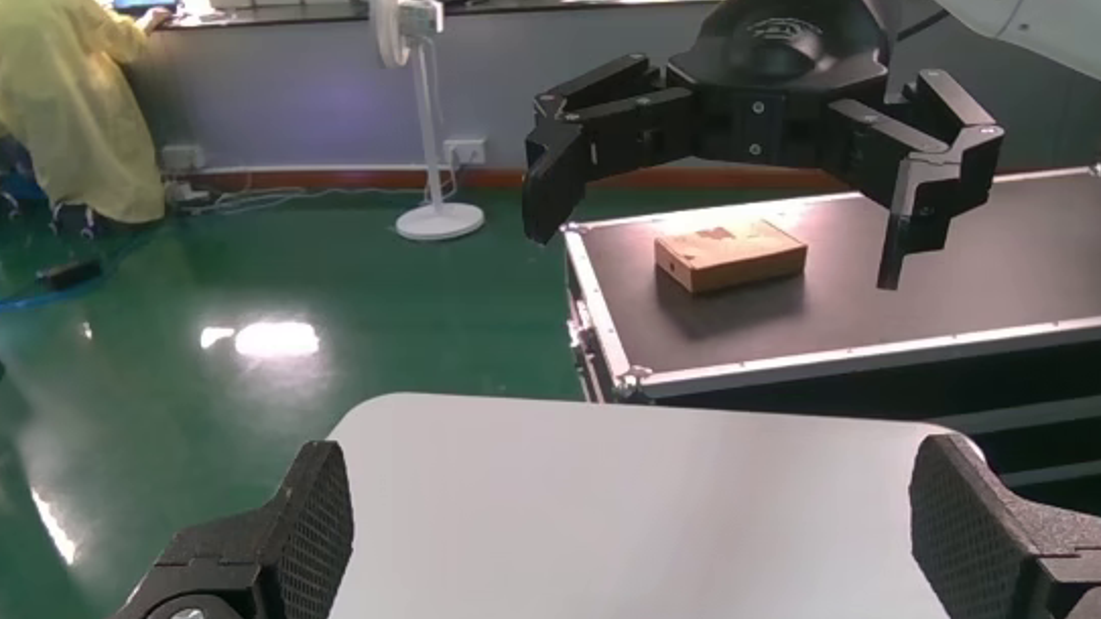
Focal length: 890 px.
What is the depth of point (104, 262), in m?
3.258
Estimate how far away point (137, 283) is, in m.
3.109
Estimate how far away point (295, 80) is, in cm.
360.6
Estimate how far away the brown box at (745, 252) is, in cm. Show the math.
Real span ≈ 25.9 cm
Edges: (660, 268), (802, 242)
Span in the image = sqrt((802 - 660)^2 + (268 - 242)^2) = 144 px
Distance from the camera = focal length * real span / span in the image = 890 * 25.9 / 144 = 160.1 cm
